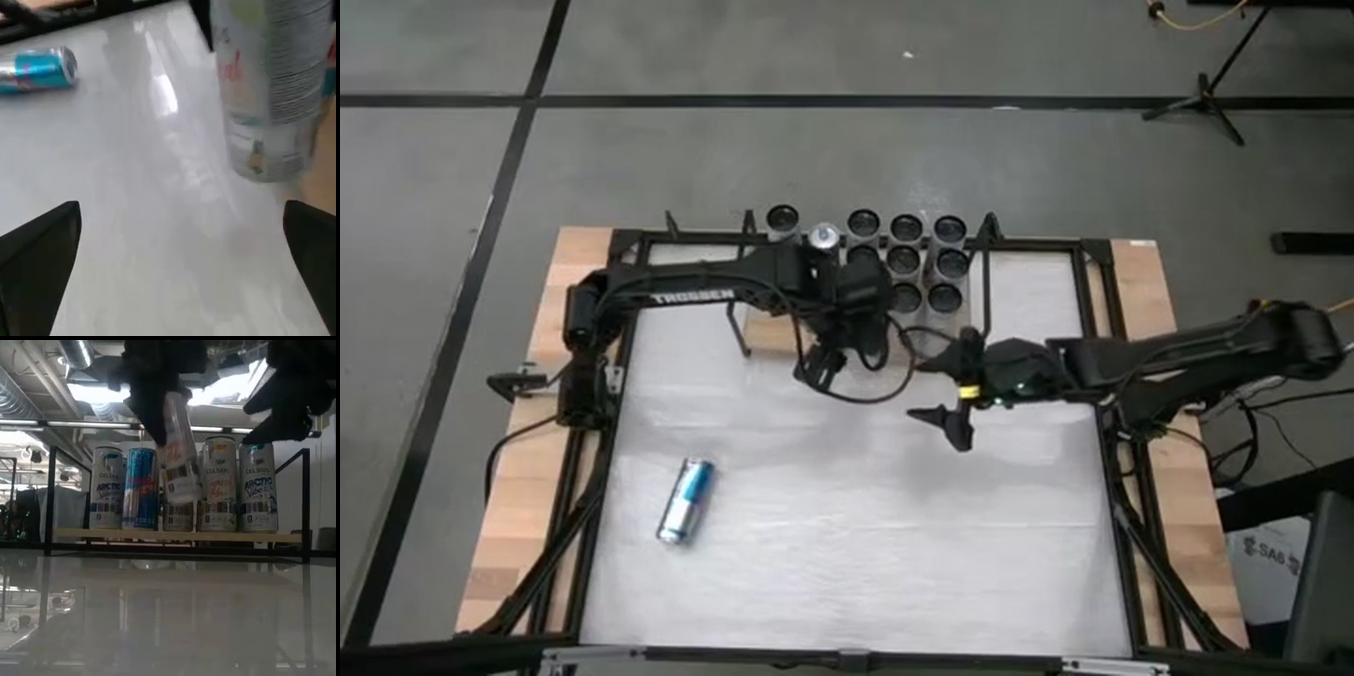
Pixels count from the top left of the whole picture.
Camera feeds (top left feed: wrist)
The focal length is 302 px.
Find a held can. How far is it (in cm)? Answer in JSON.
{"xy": [267, 93], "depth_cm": 15.2}
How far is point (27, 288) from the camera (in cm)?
7.1
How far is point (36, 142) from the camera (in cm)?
38.4
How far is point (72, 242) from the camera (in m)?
0.097
